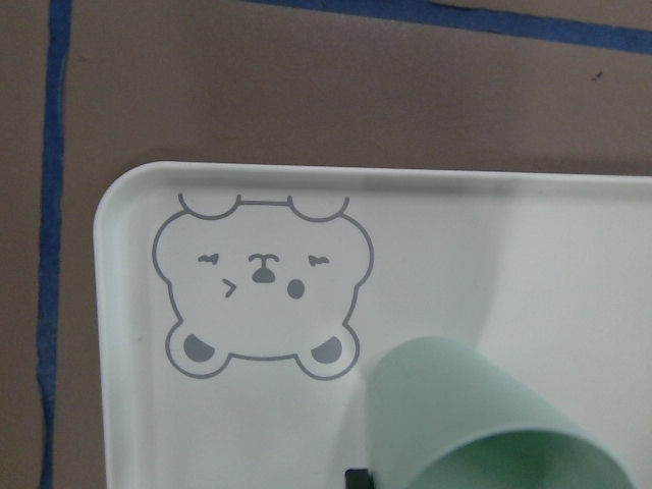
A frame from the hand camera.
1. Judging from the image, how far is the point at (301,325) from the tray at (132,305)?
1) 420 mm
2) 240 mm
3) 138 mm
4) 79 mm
4
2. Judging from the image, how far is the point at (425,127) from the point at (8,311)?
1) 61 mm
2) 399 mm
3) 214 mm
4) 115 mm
3
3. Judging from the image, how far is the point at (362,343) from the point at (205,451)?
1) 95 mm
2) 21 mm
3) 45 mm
1
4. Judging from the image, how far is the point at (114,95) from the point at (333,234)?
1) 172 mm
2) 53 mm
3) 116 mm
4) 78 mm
3
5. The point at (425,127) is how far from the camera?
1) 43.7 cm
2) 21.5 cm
2
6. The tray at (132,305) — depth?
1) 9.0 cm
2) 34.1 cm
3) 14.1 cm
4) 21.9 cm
4
